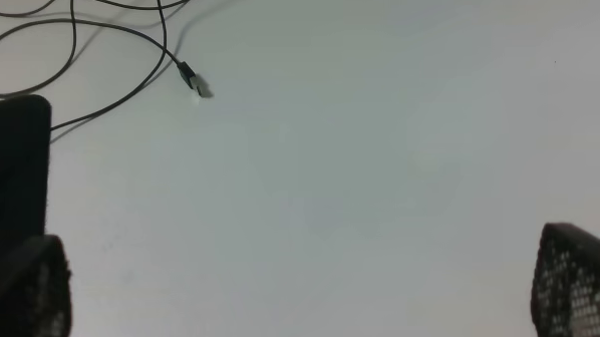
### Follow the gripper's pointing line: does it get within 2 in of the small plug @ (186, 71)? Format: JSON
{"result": false}

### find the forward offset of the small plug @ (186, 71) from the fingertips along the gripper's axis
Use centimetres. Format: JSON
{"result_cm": 36.6}

